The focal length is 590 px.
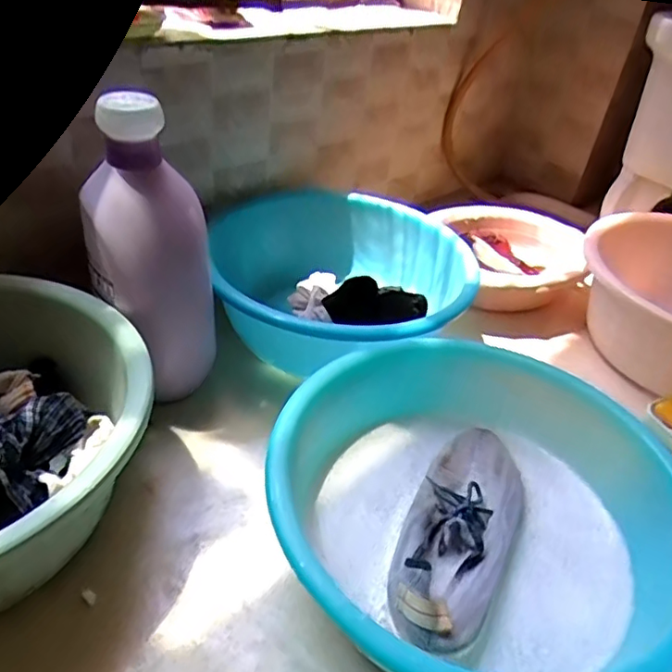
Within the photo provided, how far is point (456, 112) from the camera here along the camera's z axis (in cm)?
111.7

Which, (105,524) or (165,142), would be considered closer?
(105,524)

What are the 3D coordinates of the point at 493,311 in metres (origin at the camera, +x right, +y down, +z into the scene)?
(0.255, -0.040, 0.959)

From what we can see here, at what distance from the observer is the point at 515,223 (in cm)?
104.9

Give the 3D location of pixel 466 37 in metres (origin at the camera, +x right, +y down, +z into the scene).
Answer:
(0.216, -0.497, 0.989)

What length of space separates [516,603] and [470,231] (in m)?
0.66

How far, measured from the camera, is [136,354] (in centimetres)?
57.4

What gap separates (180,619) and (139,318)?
297 millimetres

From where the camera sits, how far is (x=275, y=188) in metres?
0.93

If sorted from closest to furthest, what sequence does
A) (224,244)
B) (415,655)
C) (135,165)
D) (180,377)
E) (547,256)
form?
(415,655), (135,165), (180,377), (224,244), (547,256)

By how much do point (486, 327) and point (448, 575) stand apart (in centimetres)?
55.0

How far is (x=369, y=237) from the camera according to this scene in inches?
37.90

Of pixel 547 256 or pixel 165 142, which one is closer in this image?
pixel 165 142

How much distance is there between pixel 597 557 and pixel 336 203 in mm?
625

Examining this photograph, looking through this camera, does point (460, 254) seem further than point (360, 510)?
Yes

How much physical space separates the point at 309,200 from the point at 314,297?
0.19 m

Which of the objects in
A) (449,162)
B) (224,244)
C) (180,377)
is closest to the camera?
(180,377)

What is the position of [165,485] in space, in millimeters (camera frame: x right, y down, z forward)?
(-182, 160, 635)

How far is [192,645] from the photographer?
507 millimetres

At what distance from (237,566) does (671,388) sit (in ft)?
2.05

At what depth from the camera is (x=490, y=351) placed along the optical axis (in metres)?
0.67

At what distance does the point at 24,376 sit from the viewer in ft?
2.10

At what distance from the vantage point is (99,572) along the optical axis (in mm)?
549
